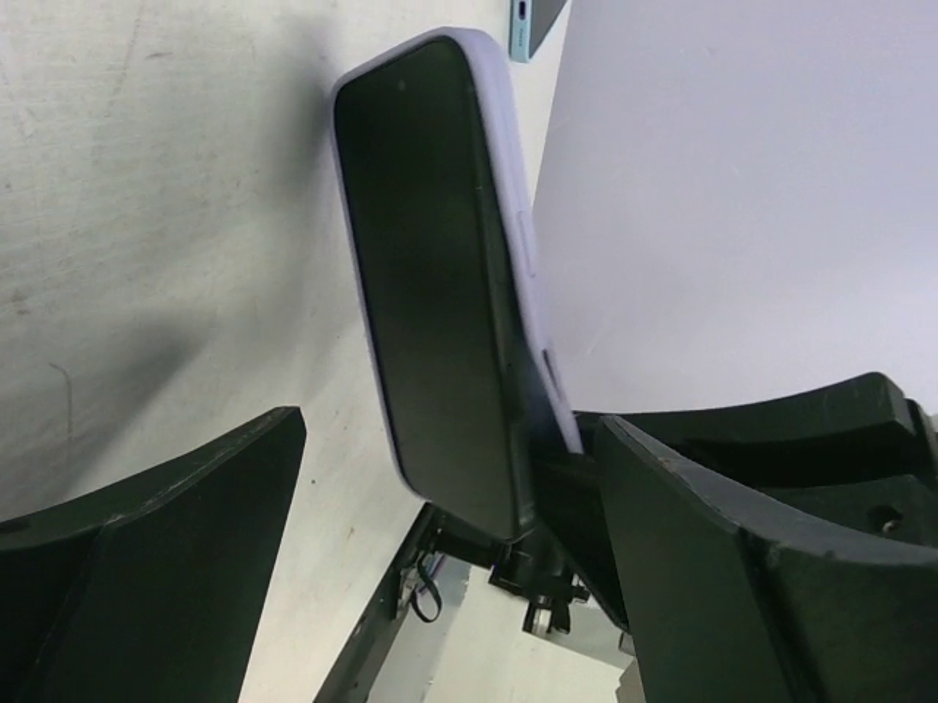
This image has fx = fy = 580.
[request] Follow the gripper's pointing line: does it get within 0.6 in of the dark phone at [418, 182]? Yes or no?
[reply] No.
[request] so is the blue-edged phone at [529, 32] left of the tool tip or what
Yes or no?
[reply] No.
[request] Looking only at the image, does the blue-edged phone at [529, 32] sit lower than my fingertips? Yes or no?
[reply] No.
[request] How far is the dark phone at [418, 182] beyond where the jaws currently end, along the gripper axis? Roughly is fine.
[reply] About 6 cm.
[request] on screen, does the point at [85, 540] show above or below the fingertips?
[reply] Below.
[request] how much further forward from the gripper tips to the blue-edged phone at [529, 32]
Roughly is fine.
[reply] About 31 cm.
